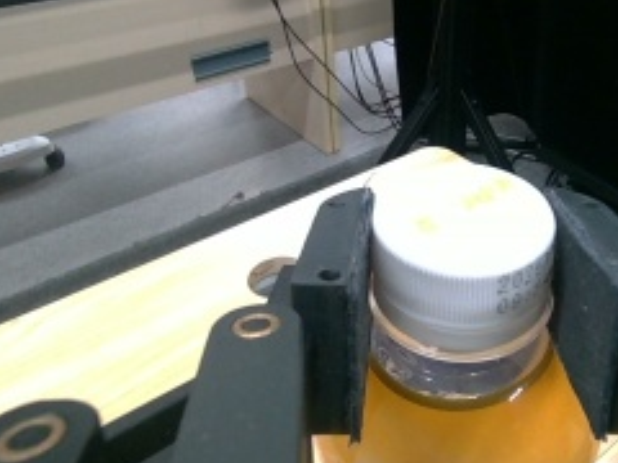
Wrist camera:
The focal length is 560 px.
Operator: Which of the ribbed white screw cap @ [464, 245] or the spot at [42, 199] is the shorter distance from the camera?
Robot: ribbed white screw cap @ [464, 245]
Operator: How far is the bottle @ [459, 410] from where the picture was taken in cm? Leave out the unit.
Robot: 8.6
Operator: What's farther from the viewpoint: the spot at [449, 279] or the spot at [93, 248]?
Robot: spot at [93, 248]
